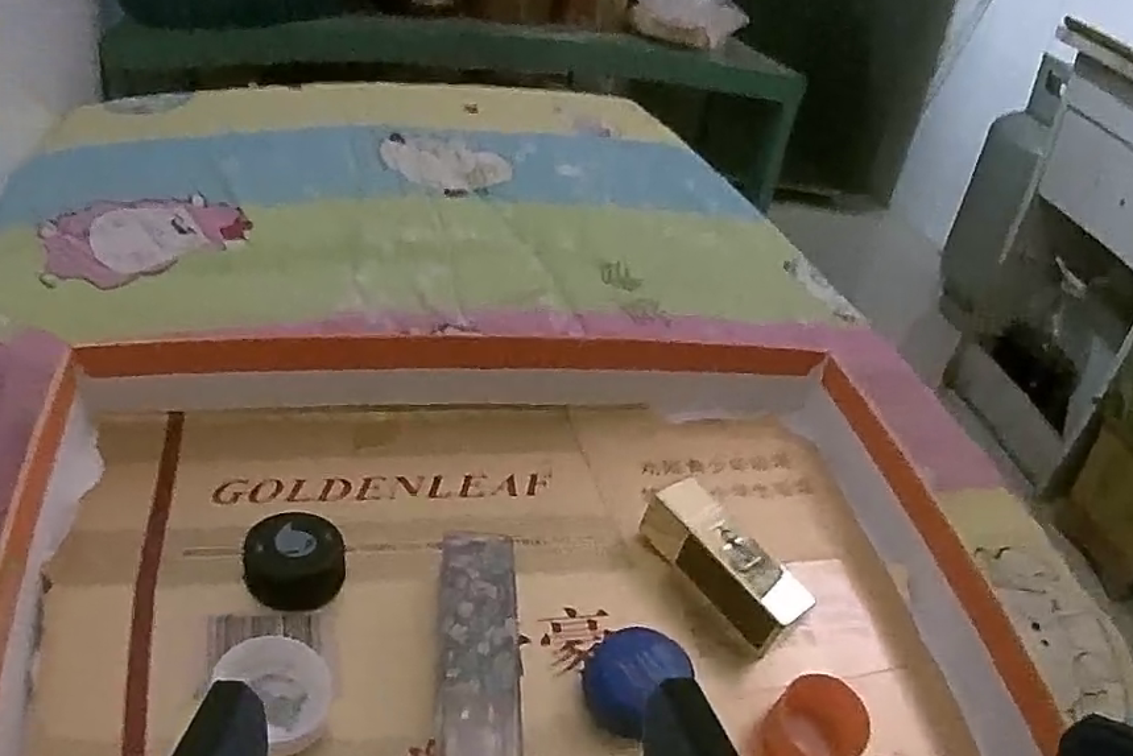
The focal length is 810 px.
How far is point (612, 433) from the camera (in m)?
0.306
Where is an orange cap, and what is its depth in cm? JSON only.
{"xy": [817, 726], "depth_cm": 20.6}
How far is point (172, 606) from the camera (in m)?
0.219
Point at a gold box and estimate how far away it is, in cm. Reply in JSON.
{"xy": [724, 564], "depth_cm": 23.5}
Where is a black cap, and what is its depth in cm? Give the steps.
Position in the image: (293, 561)
Opposite edges: (242, 562), (346, 562)
Span in the image = 346 - 242 = 104 px
Physical span ≈ 2.9 cm
Depth = focal length × physical span / span in the image = 810 × 2.9 / 104 = 22.6 cm
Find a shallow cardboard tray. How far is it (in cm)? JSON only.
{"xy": [458, 359], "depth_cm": 29.3}
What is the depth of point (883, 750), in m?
0.214
